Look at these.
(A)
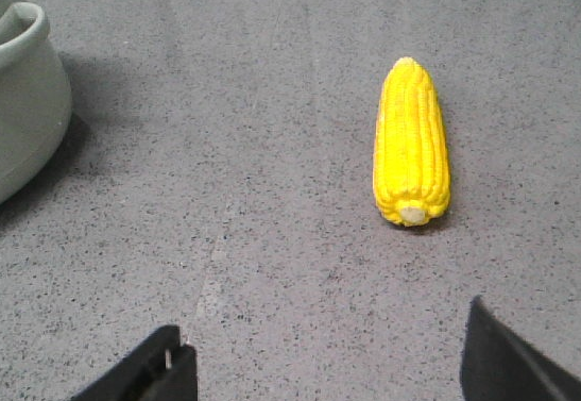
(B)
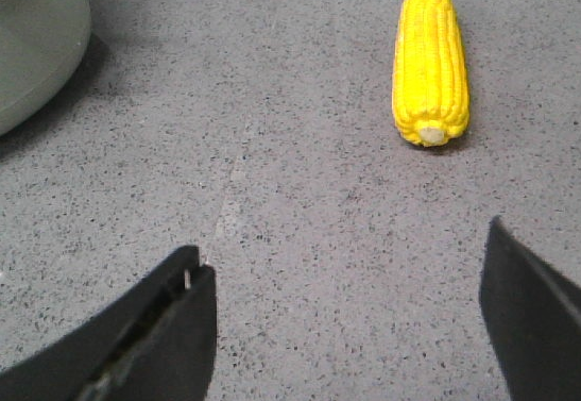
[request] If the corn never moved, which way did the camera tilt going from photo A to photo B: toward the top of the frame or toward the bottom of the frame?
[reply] toward the bottom of the frame
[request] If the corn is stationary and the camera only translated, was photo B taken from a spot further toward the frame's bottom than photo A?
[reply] yes
